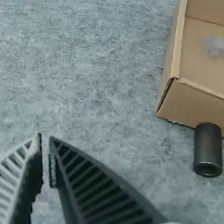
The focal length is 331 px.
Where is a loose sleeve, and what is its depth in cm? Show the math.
Pixel: (207, 148)
Opposite edges: (208, 122), (208, 176)
Size in pixels = 176 - 122 = 54 px
Physical size ≈ 3.5 cm
Distance = focal length · physical size / size in pixels = 331 · 3.5 / 54 = 21.5 cm
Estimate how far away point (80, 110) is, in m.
0.23
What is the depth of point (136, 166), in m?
0.21
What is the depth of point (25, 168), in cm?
10.5
